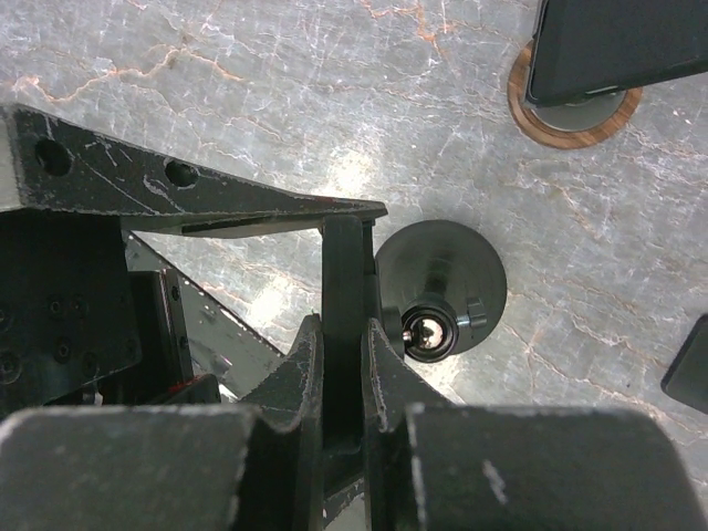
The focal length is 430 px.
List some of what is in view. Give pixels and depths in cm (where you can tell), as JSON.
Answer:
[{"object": "wooden disc", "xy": [575, 120], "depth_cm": 31.9}, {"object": "phone stand", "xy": [454, 266], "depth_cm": 34.0}, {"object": "ball joint", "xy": [426, 332]}]

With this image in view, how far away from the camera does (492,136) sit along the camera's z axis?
342mm

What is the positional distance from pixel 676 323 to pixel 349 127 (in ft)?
0.98

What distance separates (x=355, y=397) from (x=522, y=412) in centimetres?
8.4

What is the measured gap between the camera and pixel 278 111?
1.254ft

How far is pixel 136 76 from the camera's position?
0.41 metres

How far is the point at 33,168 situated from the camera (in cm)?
8.3

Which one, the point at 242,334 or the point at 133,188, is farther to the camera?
the point at 242,334

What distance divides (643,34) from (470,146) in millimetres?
146

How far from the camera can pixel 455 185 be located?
35.2cm

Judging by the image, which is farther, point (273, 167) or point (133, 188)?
point (273, 167)

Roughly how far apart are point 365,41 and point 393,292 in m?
0.21

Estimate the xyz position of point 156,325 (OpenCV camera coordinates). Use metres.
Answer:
(-0.073, 0.022, 0.161)

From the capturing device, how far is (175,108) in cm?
40.6

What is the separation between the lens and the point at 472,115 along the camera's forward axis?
345 mm

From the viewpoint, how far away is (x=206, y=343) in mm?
417

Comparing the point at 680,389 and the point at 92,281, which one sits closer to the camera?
the point at 92,281

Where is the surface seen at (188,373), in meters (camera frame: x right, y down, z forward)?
(-0.064, 0.042, 0.169)
